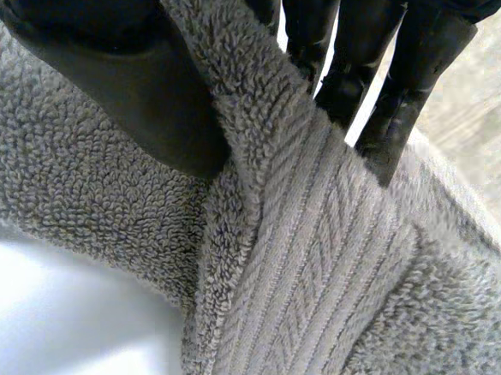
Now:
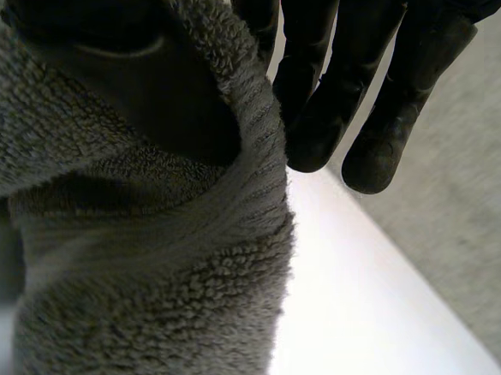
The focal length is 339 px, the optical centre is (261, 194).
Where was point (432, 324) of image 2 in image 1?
out of view
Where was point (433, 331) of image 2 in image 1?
out of view
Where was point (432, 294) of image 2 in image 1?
out of view
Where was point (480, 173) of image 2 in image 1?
out of view
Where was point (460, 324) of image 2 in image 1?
out of view
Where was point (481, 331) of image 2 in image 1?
out of view
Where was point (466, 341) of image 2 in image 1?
out of view
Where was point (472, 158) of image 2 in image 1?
out of view
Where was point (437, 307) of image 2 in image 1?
out of view
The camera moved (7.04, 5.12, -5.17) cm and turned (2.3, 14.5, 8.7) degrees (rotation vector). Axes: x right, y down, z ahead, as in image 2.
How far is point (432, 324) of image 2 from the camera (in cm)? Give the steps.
Same point in image 1: out of view, so can't triangulate
Depth: about 53.7 cm
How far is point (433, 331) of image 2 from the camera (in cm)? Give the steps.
Same point in image 1: out of view, so can't triangulate
Depth: about 51.4 cm
